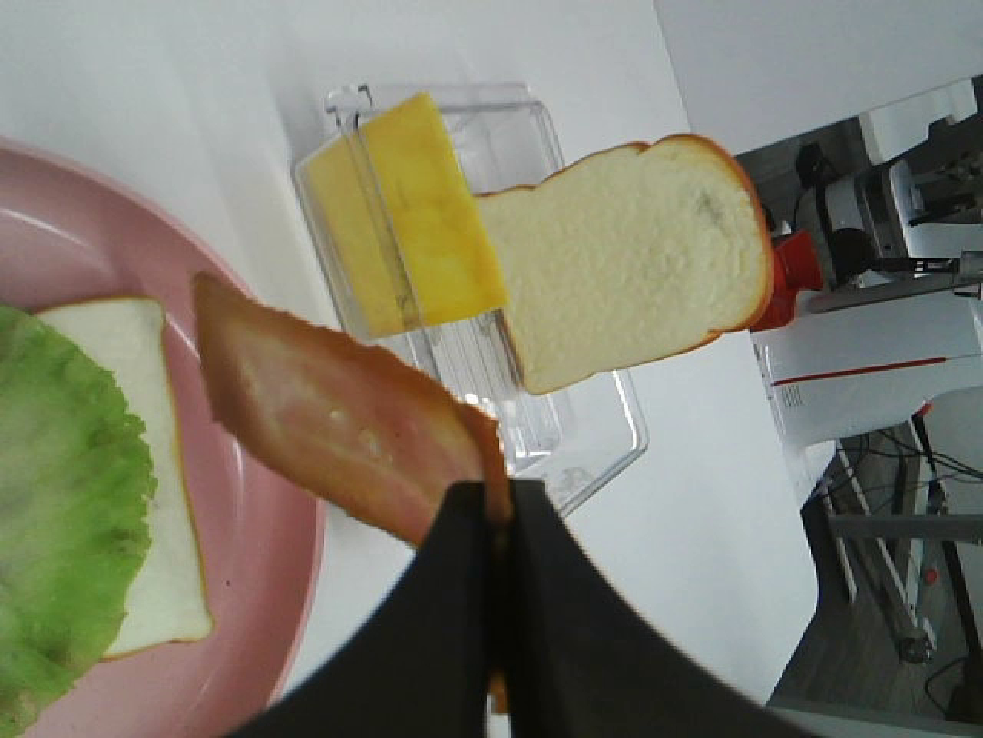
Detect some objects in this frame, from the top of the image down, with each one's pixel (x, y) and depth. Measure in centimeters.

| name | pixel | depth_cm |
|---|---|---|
| pink plate | [68, 232] | 23.4 |
| white bread slice | [627, 255] | 35.8 |
| yellow cheese slice | [444, 266] | 27.9 |
| green lettuce leaf | [77, 483] | 20.9 |
| white bread slice | [166, 600] | 22.6 |

